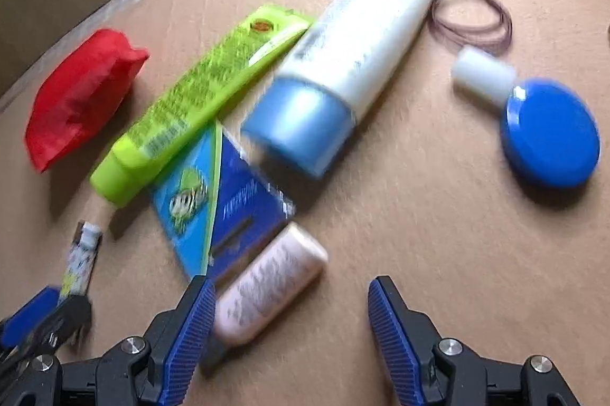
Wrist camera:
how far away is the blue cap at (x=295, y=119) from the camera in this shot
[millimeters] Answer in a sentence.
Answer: The blue cap at (x=295, y=119) is at a depth of 124 mm.
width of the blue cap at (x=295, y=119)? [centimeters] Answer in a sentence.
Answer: The blue cap at (x=295, y=119) is approximately 3.9 cm in width.
